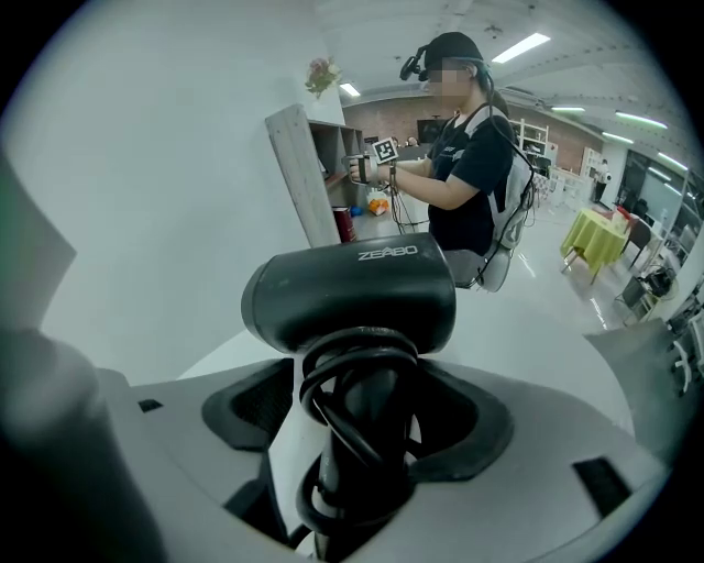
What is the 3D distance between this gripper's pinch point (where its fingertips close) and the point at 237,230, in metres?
0.397

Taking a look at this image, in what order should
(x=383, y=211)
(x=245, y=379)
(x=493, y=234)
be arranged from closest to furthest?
1. (x=245, y=379)
2. (x=493, y=234)
3. (x=383, y=211)

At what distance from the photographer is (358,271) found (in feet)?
0.279

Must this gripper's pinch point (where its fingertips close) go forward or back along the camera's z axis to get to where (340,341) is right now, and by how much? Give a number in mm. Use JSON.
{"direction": "back", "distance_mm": 27}

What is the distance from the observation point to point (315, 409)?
0.284 feet

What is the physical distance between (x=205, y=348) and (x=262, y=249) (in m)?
0.288

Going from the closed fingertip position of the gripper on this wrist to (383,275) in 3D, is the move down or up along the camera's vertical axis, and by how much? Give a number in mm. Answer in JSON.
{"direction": "up", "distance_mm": 54}

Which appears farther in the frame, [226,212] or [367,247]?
[226,212]

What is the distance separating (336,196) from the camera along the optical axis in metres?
0.860

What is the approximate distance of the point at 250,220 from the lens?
38.2cm

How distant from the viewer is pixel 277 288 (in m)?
0.088

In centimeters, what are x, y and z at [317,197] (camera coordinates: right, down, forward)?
(-11.0, -26.3, 50.7)

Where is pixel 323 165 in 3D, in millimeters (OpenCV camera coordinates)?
(-129, -532, 695)

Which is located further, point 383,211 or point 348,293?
point 383,211

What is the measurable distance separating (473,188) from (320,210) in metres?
0.490

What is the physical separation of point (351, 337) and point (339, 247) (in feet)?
0.164

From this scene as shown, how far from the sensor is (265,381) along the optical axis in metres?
0.074

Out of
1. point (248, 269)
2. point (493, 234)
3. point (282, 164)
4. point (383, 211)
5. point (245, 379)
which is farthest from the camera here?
point (383, 211)

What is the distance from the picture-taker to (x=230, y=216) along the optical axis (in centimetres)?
32.5

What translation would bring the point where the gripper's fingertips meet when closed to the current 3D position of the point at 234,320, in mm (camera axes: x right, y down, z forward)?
(-277, 52, 245)

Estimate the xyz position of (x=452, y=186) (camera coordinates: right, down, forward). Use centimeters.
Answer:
(30.5, -27.5, 41.7)

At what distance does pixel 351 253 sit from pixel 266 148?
534 mm

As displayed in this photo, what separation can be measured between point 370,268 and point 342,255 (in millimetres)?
18

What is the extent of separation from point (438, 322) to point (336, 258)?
0.216ft

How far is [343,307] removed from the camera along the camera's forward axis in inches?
3.25

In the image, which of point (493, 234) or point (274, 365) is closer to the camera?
point (274, 365)

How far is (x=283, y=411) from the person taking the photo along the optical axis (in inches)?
3.33
